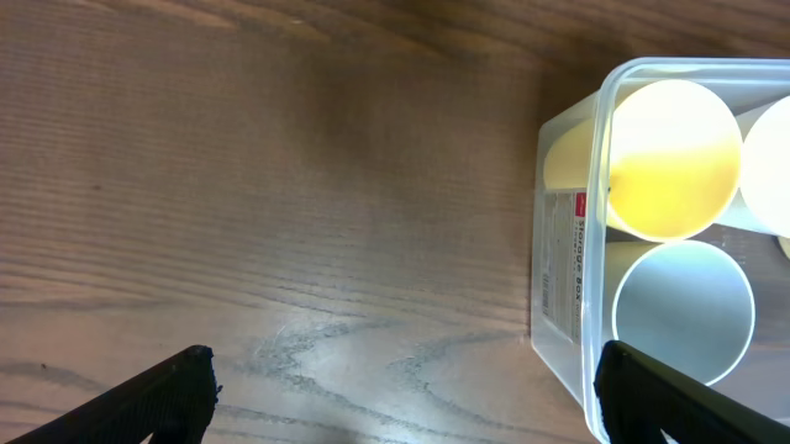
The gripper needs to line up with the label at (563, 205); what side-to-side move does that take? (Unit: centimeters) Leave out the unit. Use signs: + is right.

9.3

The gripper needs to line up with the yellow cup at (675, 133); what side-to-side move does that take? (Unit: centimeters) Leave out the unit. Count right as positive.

15.1

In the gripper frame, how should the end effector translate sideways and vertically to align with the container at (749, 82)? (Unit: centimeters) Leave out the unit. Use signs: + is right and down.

[17.2, -4.9]

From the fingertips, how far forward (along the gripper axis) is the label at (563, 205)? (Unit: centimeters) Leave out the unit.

13.6

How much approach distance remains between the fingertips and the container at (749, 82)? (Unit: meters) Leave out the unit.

0.134

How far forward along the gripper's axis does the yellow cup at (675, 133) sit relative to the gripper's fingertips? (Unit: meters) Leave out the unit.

0.144

